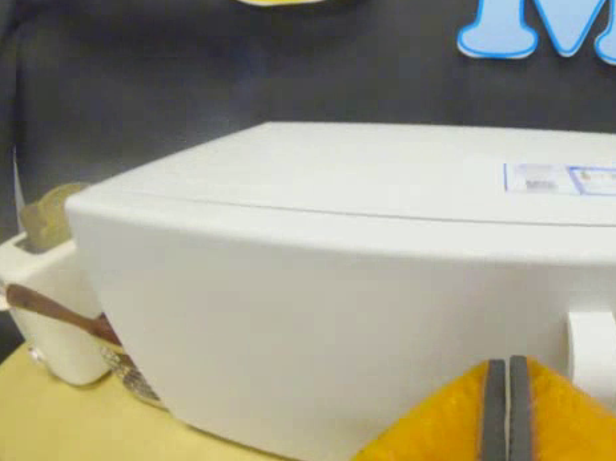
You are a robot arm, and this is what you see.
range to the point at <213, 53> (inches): 26.6
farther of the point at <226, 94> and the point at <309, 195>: point at <226, 94>
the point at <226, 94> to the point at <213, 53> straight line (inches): 3.4
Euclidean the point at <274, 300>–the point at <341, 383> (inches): 2.6
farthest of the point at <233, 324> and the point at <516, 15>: point at <516, 15>
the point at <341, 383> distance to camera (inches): 8.9
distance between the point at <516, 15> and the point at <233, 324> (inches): 23.8
